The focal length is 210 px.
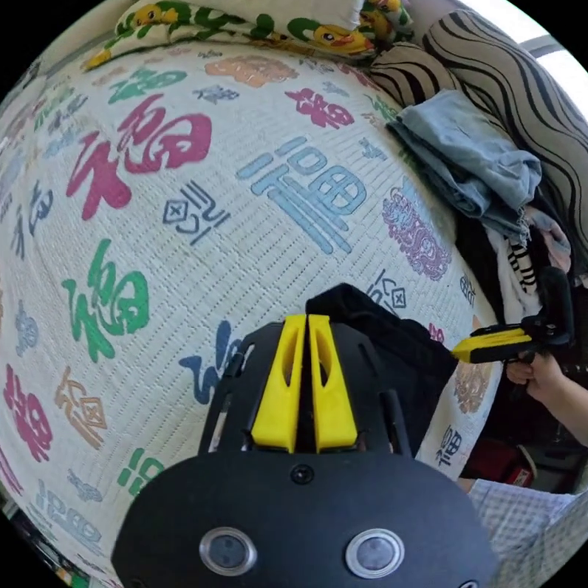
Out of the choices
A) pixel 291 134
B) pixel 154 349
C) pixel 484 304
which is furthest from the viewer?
pixel 484 304

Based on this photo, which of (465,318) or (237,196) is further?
(465,318)

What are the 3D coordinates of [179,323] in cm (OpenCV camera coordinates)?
(-9.8, 2.3, 16.2)

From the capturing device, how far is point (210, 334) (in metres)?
0.168

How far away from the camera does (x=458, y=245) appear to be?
31.0 centimetres

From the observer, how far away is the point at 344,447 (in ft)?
0.182

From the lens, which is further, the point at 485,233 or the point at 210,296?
the point at 485,233

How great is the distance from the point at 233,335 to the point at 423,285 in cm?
25.2

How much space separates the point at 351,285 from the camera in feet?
0.670

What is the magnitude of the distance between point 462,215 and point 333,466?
1.553 ft

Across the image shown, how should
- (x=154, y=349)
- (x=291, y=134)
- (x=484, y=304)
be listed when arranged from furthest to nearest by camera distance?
(x=484, y=304) > (x=291, y=134) > (x=154, y=349)

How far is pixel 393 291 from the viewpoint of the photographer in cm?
23.4

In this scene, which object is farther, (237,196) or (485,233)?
(485,233)

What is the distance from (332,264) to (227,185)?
140 millimetres

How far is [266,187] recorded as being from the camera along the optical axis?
0.208 meters

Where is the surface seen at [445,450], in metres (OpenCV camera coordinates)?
(0.257, 0.263, 0.228)

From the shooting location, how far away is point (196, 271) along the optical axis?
0.570 feet

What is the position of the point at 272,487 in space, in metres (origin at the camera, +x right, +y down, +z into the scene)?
(-0.006, 0.050, 0.039)

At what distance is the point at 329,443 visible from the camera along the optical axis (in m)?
0.056

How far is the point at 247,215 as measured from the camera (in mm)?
196

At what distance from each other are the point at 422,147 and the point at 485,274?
0.281m

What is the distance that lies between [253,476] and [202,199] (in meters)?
0.218

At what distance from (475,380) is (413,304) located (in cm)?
23.5
